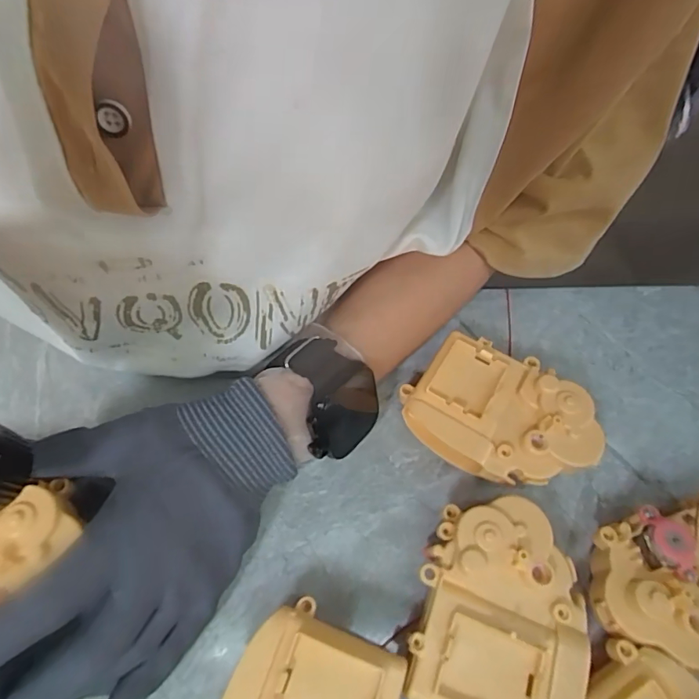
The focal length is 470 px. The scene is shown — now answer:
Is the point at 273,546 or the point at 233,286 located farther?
the point at 273,546

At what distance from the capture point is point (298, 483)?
10.44 inches

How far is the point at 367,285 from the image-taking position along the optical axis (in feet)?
0.843

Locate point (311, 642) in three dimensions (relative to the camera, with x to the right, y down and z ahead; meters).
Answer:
(-0.017, 0.125, 0.201)

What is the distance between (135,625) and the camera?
18.9 cm

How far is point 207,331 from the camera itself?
0.246 meters

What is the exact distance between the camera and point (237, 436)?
0.738 feet

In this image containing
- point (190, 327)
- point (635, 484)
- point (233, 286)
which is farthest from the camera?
point (635, 484)

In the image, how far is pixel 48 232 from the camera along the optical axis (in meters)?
0.173

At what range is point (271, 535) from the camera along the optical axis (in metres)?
0.252

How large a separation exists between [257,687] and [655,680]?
17.2cm

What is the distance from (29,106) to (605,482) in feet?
1.054

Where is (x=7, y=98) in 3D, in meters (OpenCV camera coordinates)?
(-0.100, -0.073, 0.137)

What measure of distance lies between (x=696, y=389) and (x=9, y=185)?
375 mm

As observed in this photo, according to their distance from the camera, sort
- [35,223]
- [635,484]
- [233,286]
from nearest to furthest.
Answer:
[35,223], [233,286], [635,484]

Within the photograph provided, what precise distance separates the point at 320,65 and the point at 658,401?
0.284m

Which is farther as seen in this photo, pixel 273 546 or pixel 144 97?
pixel 273 546

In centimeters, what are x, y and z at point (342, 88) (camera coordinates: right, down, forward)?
(-0.2, -8.3, 15.2)

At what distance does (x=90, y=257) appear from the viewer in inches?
7.11

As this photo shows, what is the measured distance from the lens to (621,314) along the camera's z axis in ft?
1.120

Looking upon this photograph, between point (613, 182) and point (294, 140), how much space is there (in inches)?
7.01

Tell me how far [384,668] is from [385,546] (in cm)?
6.3

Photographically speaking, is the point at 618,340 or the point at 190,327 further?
the point at 618,340
